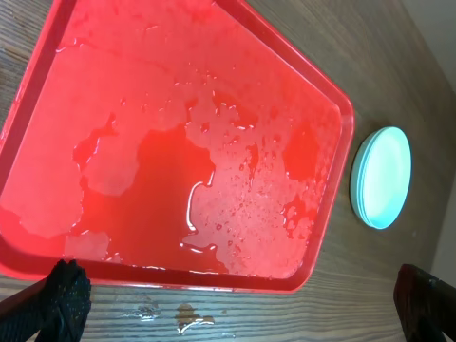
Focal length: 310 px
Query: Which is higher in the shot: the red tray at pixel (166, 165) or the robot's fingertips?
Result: the red tray at pixel (166, 165)
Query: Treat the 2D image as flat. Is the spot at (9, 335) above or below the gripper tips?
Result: below
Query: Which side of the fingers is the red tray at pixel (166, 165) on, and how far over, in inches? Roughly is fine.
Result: 3 in to the left
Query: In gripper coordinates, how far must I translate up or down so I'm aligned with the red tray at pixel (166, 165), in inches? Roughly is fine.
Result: 2 in down
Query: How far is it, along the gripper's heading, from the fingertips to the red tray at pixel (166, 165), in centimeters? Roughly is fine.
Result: 20 cm
